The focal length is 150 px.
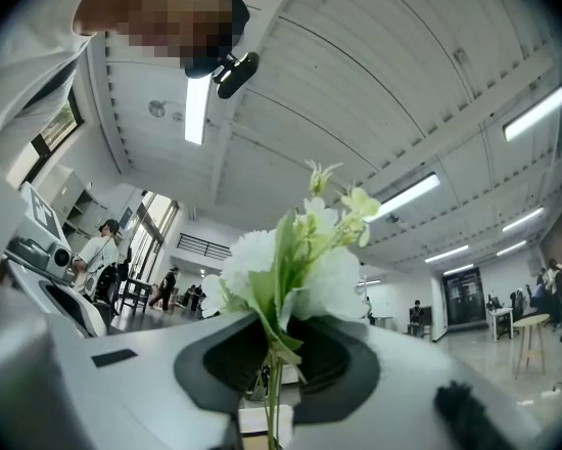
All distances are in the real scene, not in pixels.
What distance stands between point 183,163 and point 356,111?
2.510 meters

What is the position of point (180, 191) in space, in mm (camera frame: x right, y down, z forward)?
(-1838, -622, 2505)

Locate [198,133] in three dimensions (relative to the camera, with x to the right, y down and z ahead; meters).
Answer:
(-0.828, -0.932, 1.330)

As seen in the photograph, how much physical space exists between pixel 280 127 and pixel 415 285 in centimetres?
616.6

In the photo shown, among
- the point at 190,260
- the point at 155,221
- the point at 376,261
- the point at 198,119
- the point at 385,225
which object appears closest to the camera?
the point at 198,119

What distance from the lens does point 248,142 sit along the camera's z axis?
1817 millimetres

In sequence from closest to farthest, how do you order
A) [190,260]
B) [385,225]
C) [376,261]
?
[385,225]
[376,261]
[190,260]

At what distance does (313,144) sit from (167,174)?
2568 mm

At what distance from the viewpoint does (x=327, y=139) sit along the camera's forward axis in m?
1.651

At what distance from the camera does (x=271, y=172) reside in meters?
2.205

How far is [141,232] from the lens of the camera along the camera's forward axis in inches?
159.14

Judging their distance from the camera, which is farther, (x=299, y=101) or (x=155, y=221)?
(x=155, y=221)

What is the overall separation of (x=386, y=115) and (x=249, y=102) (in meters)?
1.445

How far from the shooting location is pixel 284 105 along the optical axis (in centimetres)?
138.7

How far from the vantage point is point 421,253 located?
375.2cm

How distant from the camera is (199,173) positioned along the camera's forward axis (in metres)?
2.345

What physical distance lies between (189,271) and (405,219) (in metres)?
8.006

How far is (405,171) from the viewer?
1521 mm

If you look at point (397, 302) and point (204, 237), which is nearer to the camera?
point (397, 302)

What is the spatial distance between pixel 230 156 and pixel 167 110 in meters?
1.047

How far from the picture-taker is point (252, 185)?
249.7 centimetres

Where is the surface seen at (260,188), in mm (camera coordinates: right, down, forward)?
(-351, -611, 2537)

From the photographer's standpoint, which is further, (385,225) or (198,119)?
(385,225)
